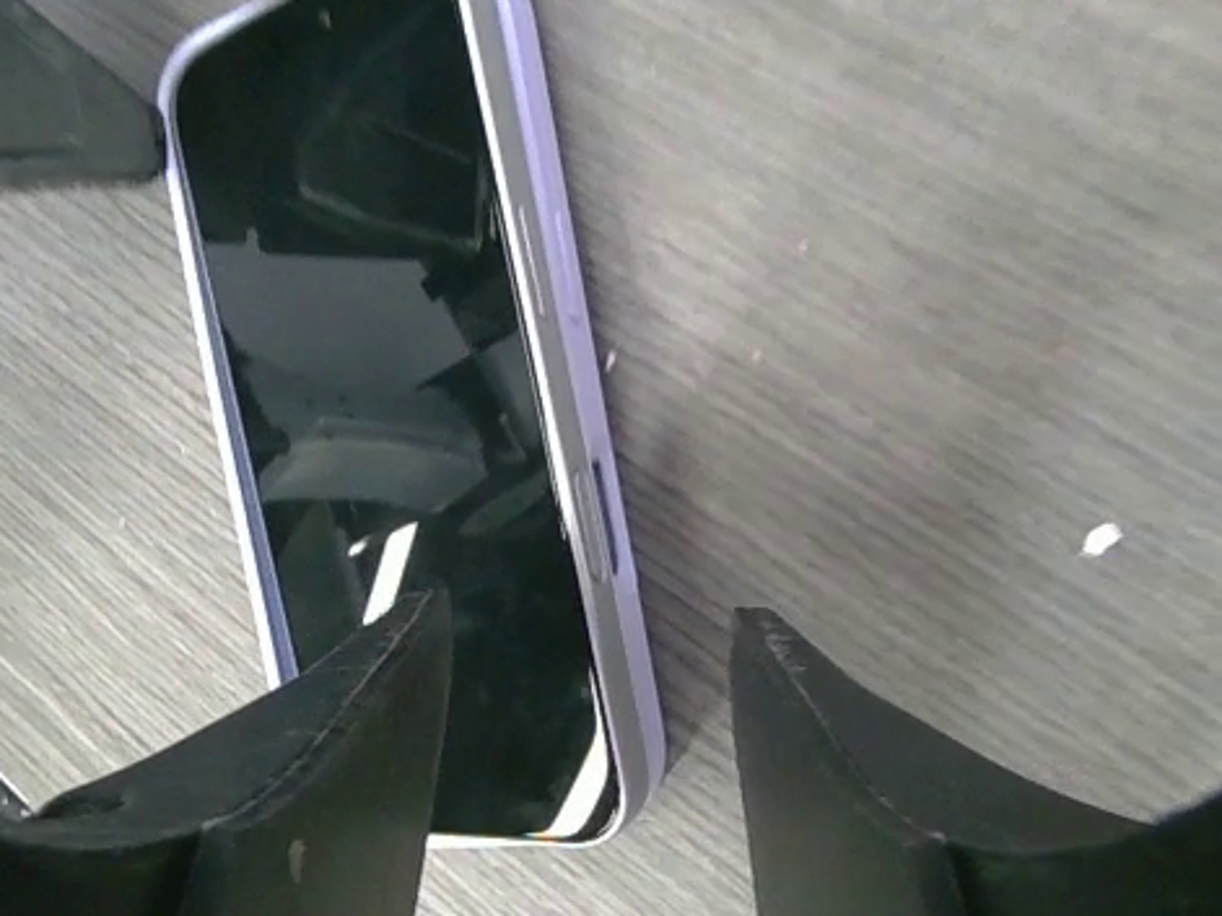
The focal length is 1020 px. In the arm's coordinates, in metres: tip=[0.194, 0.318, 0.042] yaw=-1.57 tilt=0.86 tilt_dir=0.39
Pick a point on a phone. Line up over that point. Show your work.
Phone: pixel (367, 175)
Spot straight below the gripper: (630, 611)
Error right in the image ≈ -0.044 m
Error up in the image ≈ 0.071 m
Image right, in the arm's axes = (cos(yaw), sin(yaw)) = (cos(-1.57), sin(-1.57)) = (0.001, -1.000)
Image up, in the arm's axes = (-sin(yaw), cos(yaw)) = (1.000, 0.001)
Move = error right × image right + error up × image up = -0.044 × (0.001, -1.000) + 0.071 × (1.000, 0.001) = (0.071, 0.044) m
Target = tip + move = (0.194, 0.318) + (0.071, 0.044) = (0.265, 0.362) m
Distance to move = √(0.071² + 0.044²) = 0.084 m
Already lined up (within 0.02 m)? 0.084 ≥ 0.02, so no
